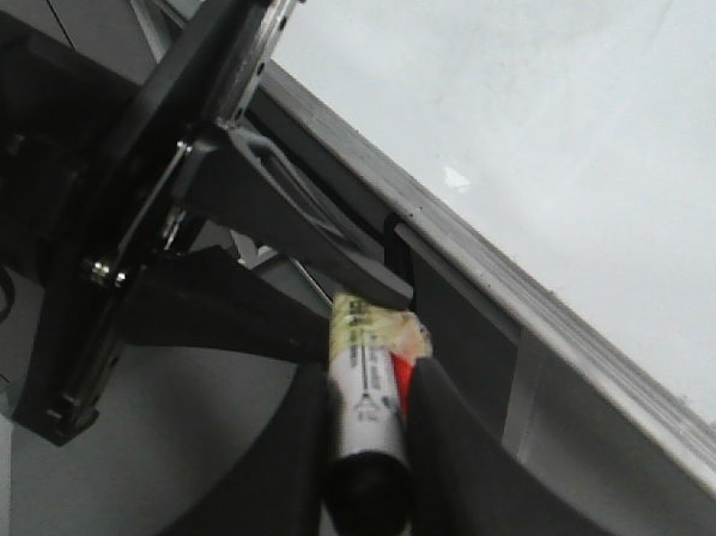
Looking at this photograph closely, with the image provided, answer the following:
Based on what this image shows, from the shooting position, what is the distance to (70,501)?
1214 mm

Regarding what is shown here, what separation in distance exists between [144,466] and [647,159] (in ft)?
3.93

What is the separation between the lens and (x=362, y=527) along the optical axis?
0.09 m

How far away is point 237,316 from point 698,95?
7.73 inches

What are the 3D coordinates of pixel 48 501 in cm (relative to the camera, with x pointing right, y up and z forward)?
(-62.8, -47.5, 122.9)

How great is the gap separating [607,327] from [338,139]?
190 millimetres

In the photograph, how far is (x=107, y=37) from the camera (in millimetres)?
873

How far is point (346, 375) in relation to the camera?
116 mm

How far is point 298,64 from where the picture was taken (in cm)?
38.8

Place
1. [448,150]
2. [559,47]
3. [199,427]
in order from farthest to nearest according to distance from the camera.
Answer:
[199,427] → [448,150] → [559,47]

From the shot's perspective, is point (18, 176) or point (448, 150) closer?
point (18, 176)

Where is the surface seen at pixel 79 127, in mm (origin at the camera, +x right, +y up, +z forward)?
(-69, 35, 147)

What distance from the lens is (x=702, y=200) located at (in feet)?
0.74

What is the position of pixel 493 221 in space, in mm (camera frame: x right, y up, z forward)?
(66, 22, 282)

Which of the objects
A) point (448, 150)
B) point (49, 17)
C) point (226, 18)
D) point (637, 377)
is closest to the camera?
point (226, 18)

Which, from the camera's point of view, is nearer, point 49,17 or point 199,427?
point 49,17

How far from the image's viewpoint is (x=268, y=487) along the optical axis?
2.89 inches

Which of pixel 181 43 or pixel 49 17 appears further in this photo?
pixel 49 17

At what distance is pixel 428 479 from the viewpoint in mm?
85

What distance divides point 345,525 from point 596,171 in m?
0.21

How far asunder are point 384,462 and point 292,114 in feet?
1.05

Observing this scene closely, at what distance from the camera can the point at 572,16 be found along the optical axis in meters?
0.27

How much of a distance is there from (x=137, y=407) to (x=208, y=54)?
1.25m
